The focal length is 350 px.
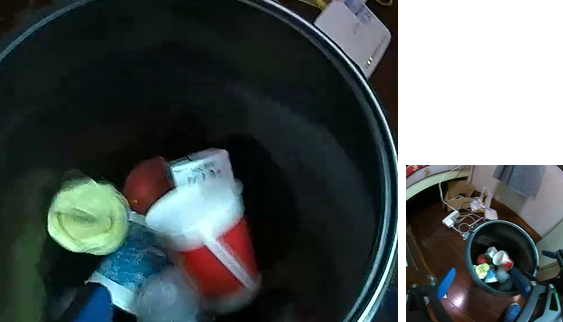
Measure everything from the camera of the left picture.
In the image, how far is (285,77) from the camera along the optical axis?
0.222 metres

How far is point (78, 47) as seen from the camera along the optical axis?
216 mm

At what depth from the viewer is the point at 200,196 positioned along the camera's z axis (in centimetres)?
27.2

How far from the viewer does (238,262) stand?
9.82 inches

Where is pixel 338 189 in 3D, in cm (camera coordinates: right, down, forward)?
(8.5, 1.7, 20.1)

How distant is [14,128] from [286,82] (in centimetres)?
18.2

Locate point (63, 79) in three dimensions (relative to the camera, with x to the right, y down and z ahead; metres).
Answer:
(-0.095, -0.057, 0.228)

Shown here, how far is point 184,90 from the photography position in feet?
0.927

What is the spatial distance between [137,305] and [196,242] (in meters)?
0.079

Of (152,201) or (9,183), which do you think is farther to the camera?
(152,201)

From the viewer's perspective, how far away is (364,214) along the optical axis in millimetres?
167

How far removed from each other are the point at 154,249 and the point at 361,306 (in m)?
0.204

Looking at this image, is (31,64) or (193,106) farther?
(193,106)

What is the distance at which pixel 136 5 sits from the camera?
0.205m

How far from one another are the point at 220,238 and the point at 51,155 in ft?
0.475

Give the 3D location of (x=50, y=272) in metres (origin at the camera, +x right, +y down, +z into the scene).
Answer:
(-0.114, 0.081, 0.239)

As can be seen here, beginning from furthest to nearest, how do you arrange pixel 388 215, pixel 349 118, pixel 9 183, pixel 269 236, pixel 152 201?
1. pixel 152 201
2. pixel 269 236
3. pixel 9 183
4. pixel 349 118
5. pixel 388 215

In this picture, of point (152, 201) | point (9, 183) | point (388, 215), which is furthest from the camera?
point (152, 201)

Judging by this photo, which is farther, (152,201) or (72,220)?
(152,201)

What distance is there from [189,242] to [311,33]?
0.524 feet

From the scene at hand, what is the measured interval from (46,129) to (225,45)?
14.0 cm

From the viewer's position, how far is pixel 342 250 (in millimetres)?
183

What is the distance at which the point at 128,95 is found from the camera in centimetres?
27.9
